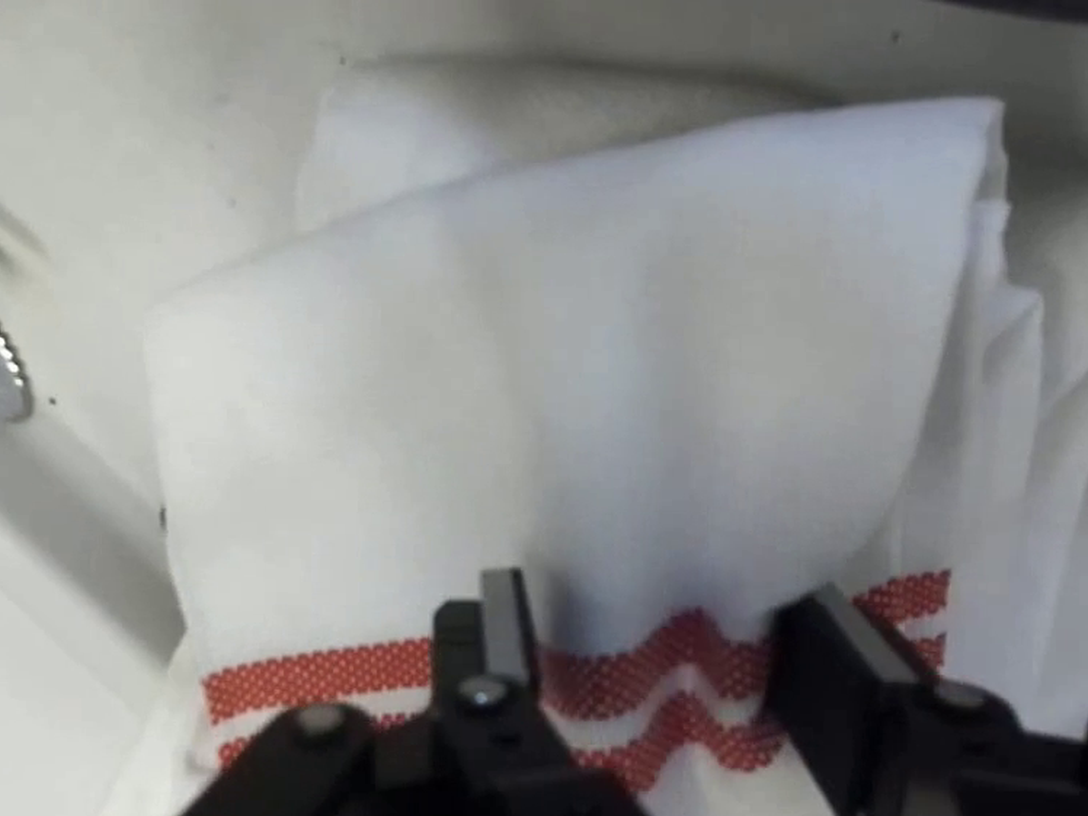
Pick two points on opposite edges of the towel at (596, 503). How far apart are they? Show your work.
True size ≈ 17.1 cm
Edge pixels: (162, 469), (1067, 540)
Size in pixels = sqrt((1067 - 162)^2 + (540 - 469)^2) = 908 px
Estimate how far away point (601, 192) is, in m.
0.15
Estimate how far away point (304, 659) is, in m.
0.18
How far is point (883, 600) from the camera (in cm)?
16.9
